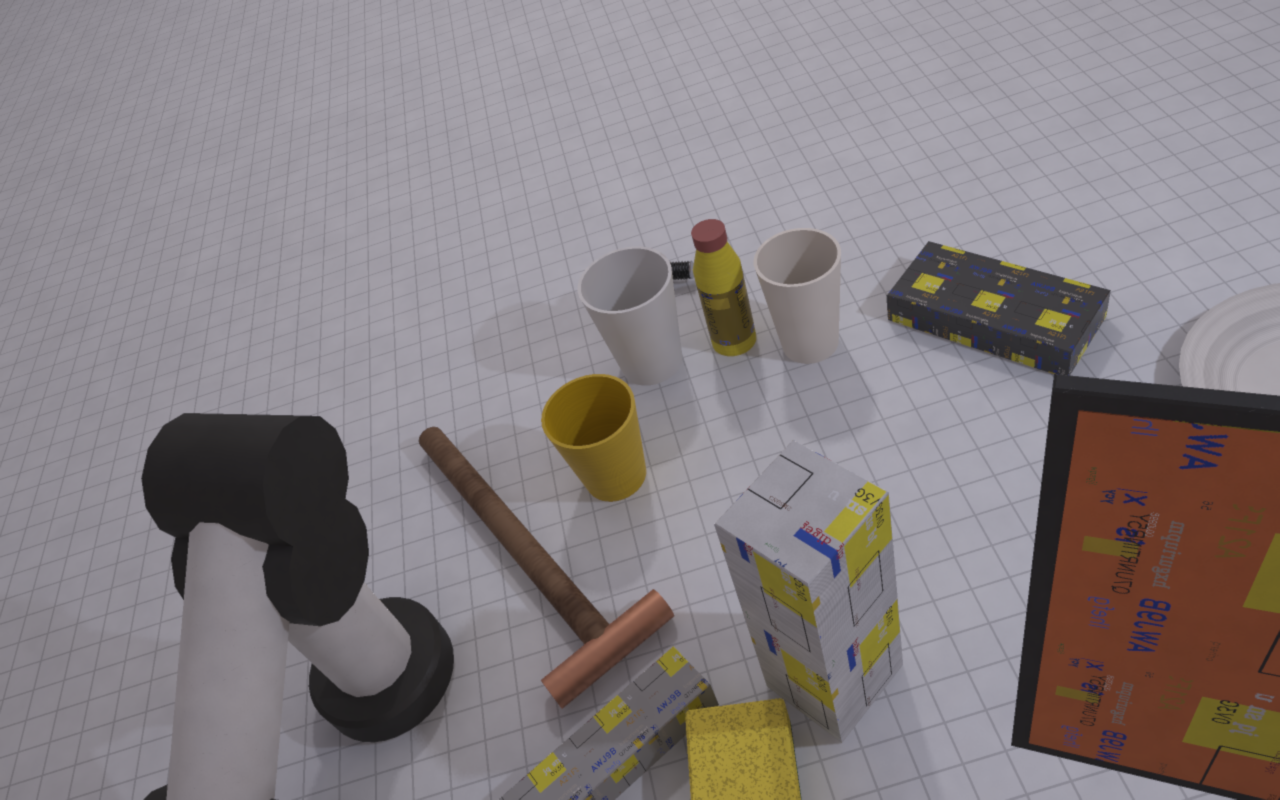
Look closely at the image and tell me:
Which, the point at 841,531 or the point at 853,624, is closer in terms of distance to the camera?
the point at 841,531

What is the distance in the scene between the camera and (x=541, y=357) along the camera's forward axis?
3.261 ft

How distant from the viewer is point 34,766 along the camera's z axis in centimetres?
81.5

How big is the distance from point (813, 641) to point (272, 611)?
0.337m

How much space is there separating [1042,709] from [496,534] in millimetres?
473

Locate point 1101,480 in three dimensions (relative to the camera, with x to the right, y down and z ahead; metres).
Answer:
(0.166, 0.029, 0.348)

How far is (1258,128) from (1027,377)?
399 mm

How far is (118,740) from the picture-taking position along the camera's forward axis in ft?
2.664

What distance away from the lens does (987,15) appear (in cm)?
120.5

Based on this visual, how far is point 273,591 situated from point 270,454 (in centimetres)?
9.1

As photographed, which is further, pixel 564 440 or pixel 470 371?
pixel 470 371

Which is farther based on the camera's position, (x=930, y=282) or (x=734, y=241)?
(x=734, y=241)

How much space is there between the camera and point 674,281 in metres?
1.021

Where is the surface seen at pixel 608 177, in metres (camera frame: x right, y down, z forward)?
(-0.038, -0.269, 1.172)

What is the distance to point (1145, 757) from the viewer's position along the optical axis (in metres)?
0.502

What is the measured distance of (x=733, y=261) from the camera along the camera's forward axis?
0.859 m

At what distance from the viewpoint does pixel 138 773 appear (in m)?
0.787

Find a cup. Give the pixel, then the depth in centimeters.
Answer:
(642, 326), 86.1 centimeters
